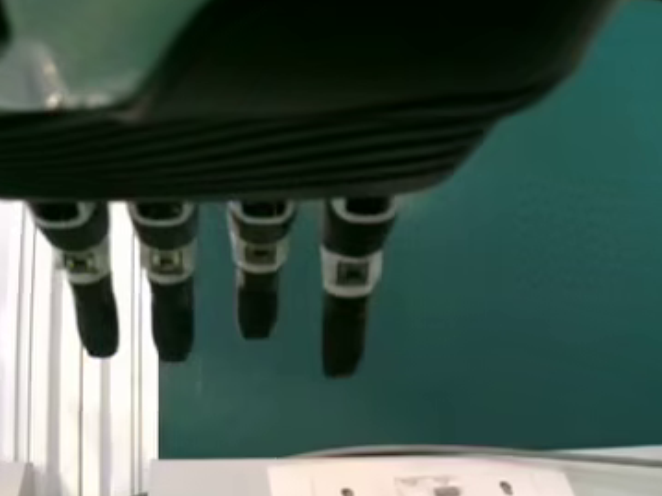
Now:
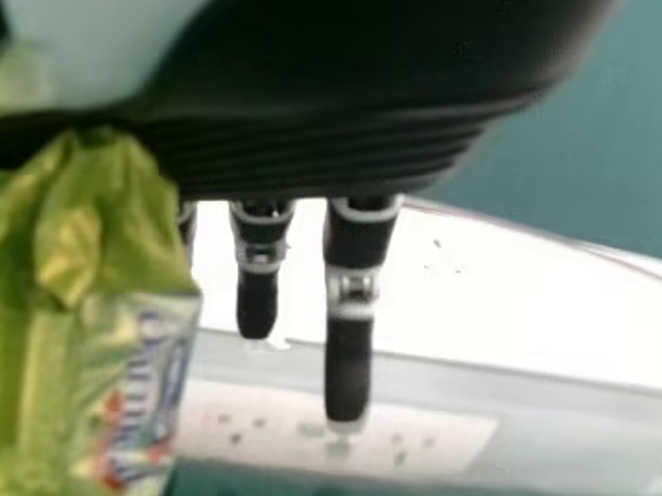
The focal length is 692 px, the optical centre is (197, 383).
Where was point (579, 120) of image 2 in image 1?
[592, 347]
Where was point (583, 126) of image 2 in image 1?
[596, 352]
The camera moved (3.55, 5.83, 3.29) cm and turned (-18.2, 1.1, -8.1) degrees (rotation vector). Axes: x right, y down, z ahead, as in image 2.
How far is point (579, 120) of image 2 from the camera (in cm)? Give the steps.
In image 1: (592, 347)
Lens distortion: too large to triangulate
Estimated depth: about 48.7 cm
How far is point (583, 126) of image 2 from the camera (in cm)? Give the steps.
In image 1: (596, 352)
Lens distortion: too large to triangulate
Estimated depth: about 48.8 cm
